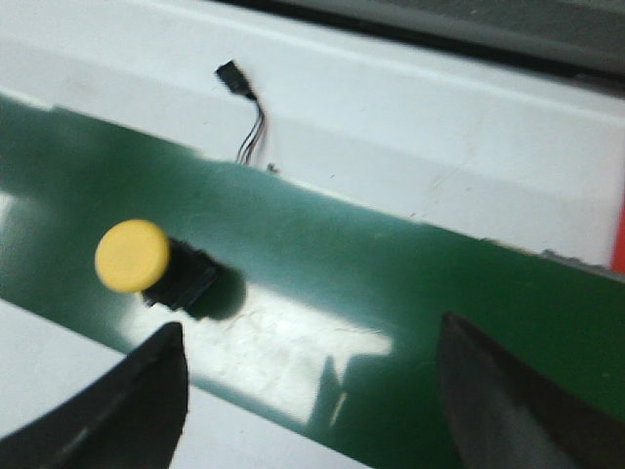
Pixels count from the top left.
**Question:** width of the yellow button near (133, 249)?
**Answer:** about 3.6cm

